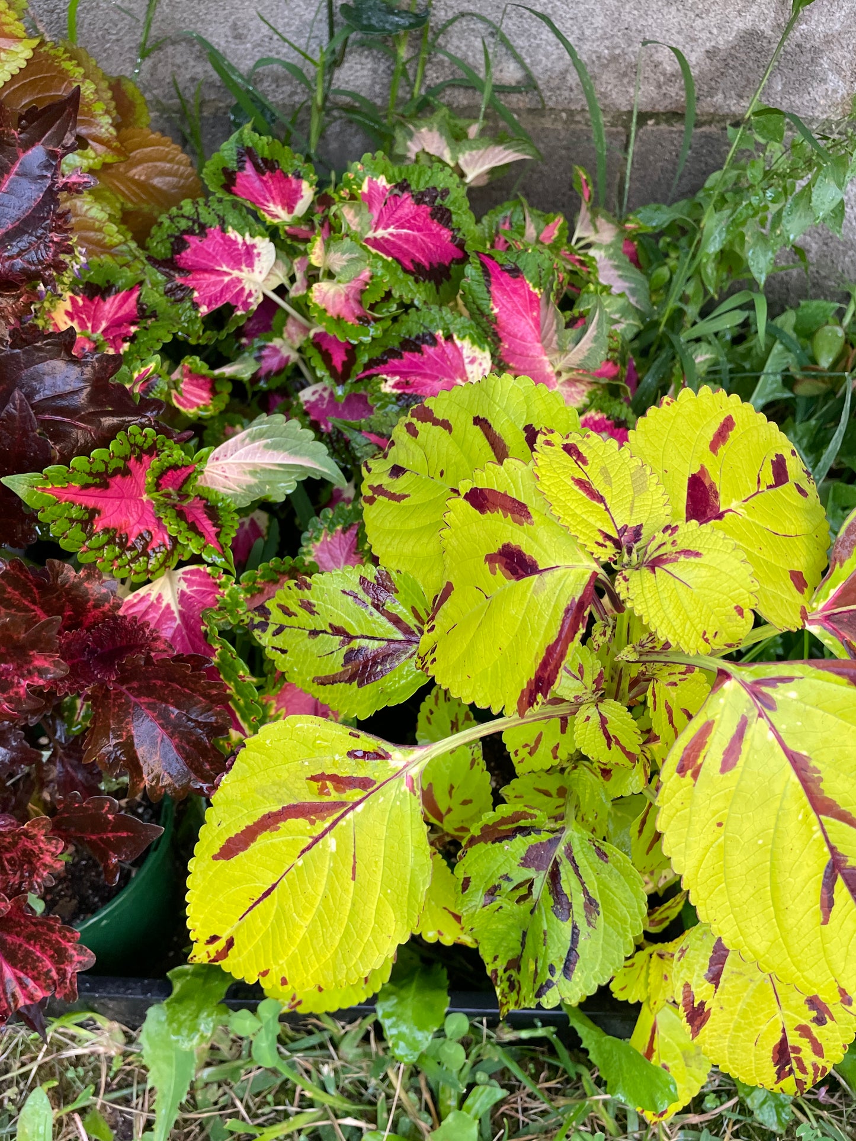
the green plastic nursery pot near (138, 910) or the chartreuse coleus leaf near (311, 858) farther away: the green plastic nursery pot
